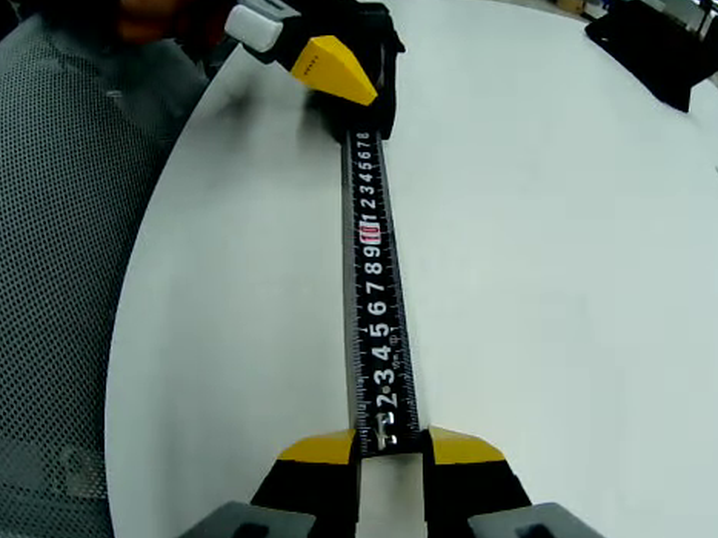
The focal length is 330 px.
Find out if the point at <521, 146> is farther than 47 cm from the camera no
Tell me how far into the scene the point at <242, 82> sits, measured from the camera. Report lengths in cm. I'd say 27.5 cm.
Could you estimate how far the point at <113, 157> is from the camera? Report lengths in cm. The point at <113, 157> sits about 20.0 cm away.
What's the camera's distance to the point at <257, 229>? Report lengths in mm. Maybe 179 mm.
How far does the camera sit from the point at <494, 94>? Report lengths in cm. Maybe 23.3 cm.
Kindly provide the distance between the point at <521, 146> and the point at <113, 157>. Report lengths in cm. It's about 31.6 cm.
